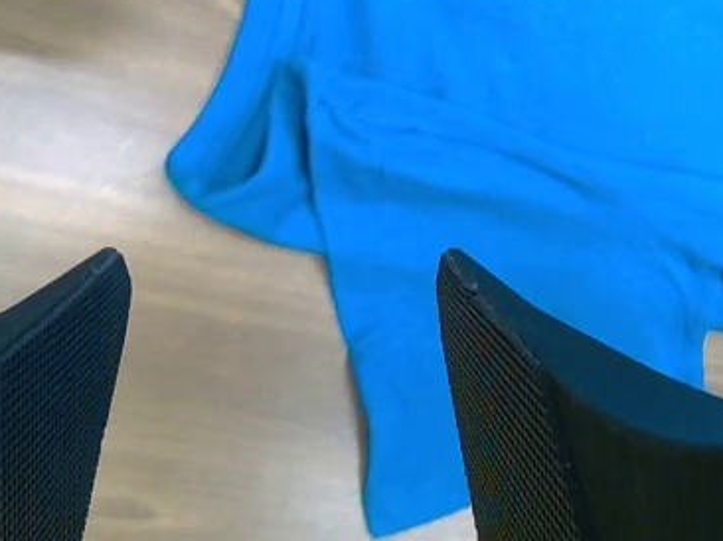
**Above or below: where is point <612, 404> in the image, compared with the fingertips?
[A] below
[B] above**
[A]

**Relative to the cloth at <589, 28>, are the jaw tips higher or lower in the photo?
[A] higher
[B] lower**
[B]

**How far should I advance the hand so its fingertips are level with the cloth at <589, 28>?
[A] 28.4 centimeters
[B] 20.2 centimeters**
[B]

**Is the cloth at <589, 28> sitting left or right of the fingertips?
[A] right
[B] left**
[A]

